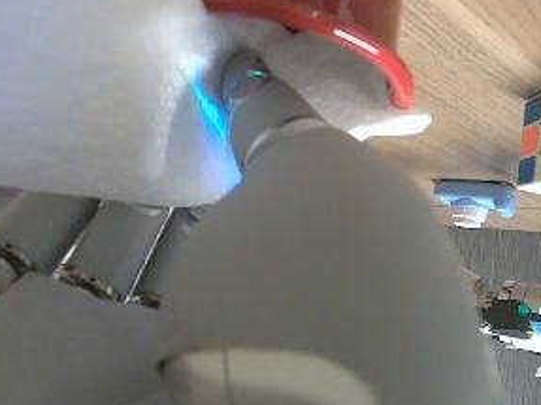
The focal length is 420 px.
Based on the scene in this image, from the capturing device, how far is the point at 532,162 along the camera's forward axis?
277 millimetres

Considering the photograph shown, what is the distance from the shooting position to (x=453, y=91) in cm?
30.1

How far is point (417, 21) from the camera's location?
0.227 meters

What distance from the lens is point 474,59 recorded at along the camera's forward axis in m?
0.258

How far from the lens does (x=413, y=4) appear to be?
21.4 cm

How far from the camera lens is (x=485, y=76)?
273 millimetres

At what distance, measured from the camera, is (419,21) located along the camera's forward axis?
227 millimetres

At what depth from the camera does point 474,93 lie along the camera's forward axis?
30.0cm
